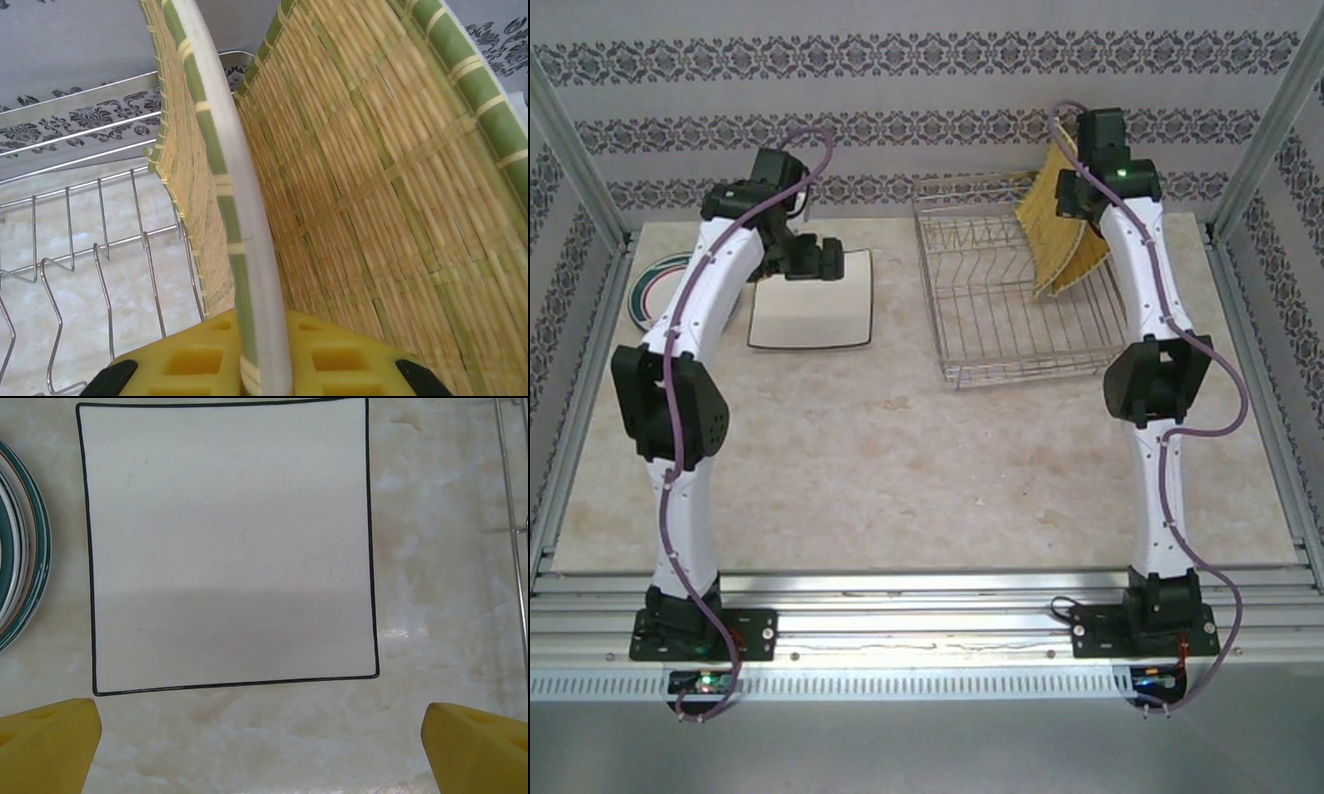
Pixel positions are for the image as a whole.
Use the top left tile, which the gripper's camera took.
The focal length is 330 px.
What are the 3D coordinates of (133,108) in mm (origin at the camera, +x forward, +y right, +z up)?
(258, -102, 70)

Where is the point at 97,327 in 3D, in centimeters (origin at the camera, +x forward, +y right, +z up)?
(27.7, -14.2, -11.1)

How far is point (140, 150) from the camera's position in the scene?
31.0cm

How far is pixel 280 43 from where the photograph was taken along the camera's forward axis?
0.161 m

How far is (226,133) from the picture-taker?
6.1cm

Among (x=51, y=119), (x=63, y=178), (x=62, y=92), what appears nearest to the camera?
(x=62, y=92)

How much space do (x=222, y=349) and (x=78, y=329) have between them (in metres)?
0.270

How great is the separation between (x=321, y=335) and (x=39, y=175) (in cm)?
34.2

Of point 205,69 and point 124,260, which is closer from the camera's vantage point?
point 205,69

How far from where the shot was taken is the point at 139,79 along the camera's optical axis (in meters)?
0.230

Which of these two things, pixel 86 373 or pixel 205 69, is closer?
pixel 205 69

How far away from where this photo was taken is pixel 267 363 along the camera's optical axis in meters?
0.056

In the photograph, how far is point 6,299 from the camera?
287 mm

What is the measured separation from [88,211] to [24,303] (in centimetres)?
9.5

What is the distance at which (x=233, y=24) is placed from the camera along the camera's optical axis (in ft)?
0.660

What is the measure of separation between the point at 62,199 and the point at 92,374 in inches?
6.31

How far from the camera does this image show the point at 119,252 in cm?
29.6
